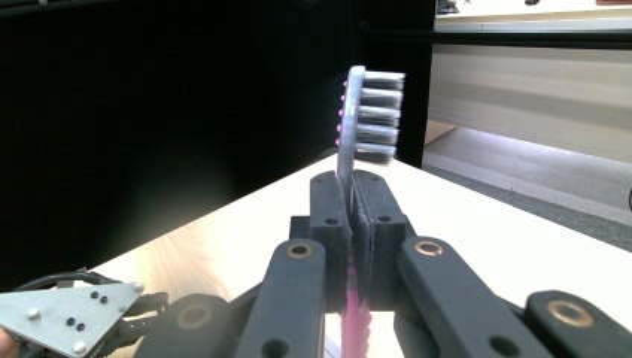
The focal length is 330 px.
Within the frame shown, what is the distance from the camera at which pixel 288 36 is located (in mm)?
1024

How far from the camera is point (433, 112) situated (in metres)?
1.70

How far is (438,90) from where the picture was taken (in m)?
1.61

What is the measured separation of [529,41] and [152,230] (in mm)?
1172

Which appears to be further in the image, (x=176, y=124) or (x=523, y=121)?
(x=523, y=121)

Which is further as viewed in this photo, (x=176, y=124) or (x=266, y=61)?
(x=266, y=61)

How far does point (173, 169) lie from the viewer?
0.91 metres

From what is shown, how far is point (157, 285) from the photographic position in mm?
413

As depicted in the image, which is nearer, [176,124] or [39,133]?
[39,133]

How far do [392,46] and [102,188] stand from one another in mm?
1073

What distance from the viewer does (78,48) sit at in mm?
709

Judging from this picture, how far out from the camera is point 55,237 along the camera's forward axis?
2.570ft

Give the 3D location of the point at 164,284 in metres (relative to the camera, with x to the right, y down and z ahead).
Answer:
(-0.193, 0.135, 0.412)

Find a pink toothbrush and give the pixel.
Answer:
(362, 112)

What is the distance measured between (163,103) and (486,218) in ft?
2.61

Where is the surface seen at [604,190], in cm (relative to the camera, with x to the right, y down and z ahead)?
(127.7, 5.2, 142.1)

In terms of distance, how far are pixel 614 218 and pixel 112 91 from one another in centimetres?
180.2

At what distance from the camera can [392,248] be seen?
0.08m
